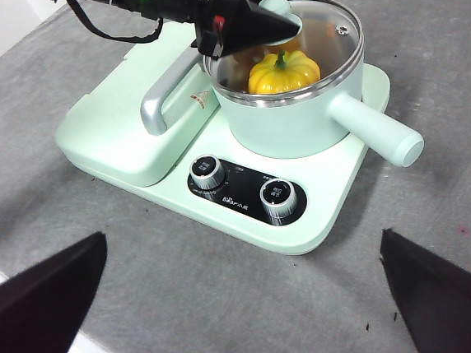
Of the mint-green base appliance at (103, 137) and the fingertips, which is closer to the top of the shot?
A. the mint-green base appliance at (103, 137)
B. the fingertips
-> A
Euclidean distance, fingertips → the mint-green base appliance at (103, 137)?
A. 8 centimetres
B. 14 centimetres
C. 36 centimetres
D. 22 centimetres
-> C
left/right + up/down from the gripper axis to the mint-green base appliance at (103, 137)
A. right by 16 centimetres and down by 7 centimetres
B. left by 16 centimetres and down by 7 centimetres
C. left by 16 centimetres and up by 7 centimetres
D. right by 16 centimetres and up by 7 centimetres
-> B
